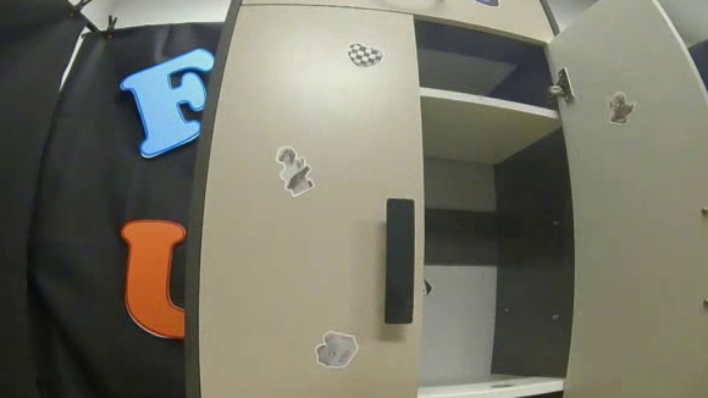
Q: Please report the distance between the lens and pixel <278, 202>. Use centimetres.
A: about 40.6 cm
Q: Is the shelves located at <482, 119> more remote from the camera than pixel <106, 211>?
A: no
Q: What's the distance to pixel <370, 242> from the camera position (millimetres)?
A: about 407 mm
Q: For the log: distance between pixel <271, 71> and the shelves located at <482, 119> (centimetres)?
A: about 29.9 cm
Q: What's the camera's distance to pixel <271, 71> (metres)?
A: about 0.438 m
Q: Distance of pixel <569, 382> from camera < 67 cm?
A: yes
